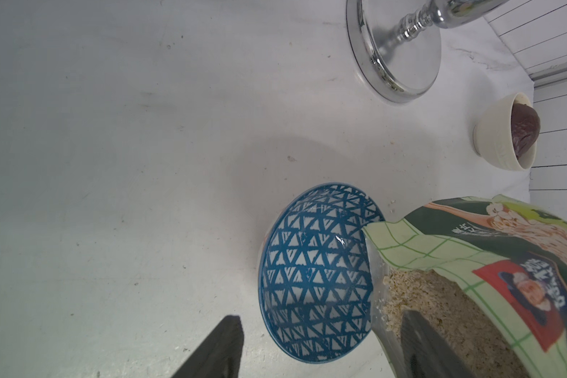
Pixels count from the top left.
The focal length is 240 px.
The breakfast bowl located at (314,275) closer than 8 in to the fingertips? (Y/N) Y
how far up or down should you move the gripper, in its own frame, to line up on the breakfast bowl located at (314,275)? down by 3.0 in
